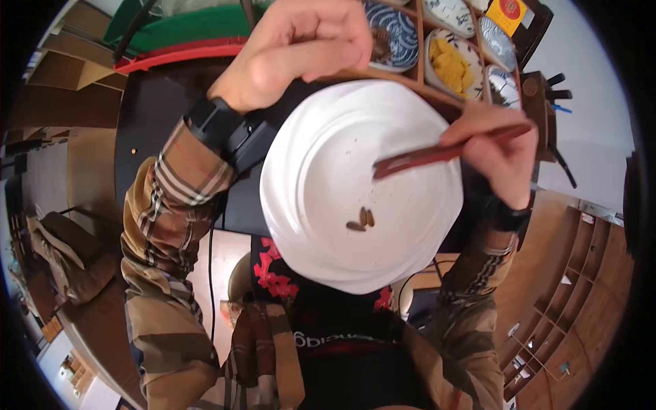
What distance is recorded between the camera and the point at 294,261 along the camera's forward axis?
19.9 cm

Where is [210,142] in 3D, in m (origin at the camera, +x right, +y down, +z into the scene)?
(-0.093, -0.050, 0.144)

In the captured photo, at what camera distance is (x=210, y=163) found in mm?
152

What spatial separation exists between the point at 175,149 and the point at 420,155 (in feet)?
0.658

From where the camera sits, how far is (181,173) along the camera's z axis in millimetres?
145

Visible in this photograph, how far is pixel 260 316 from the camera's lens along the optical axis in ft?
0.911

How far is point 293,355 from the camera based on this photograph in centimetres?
19.8

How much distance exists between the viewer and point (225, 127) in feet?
0.486

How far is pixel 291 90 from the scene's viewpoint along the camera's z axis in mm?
159

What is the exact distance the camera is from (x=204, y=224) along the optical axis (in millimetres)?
191

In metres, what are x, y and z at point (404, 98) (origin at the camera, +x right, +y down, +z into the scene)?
(0.075, -0.104, 0.177)

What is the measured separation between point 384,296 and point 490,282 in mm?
242

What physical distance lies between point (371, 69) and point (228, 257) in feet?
3.530

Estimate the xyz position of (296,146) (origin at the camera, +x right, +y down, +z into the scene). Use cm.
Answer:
(-2.7, -5.0, 17.5)

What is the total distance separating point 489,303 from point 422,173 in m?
0.260

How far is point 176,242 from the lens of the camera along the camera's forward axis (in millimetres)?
166
